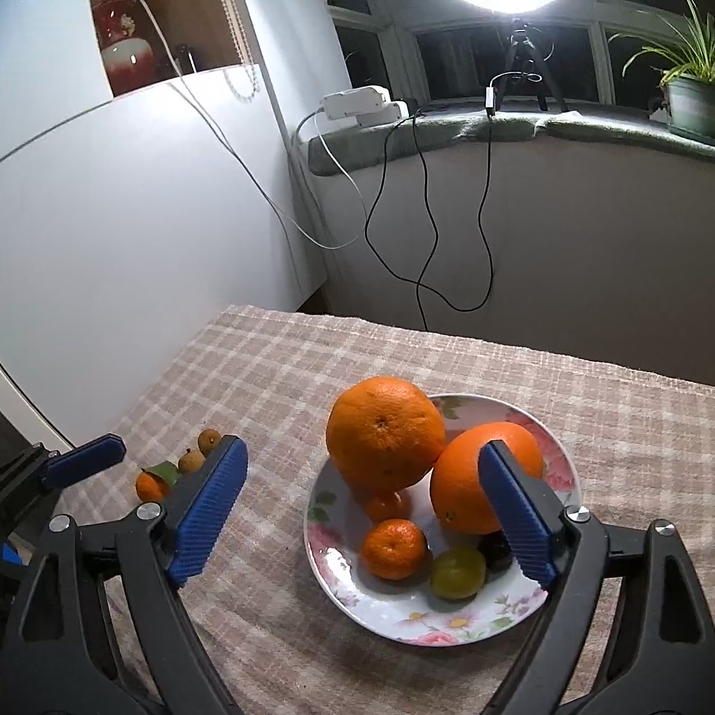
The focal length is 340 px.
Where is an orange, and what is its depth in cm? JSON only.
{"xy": [384, 427], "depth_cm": 19.2}
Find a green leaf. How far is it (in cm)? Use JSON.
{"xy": [164, 470], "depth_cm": 26.5}
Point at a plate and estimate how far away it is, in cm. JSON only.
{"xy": [405, 613], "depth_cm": 15.0}
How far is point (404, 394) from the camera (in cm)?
20.3
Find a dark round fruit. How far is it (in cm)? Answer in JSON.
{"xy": [495, 548], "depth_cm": 16.5}
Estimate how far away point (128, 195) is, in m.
0.356
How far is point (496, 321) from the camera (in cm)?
62.6
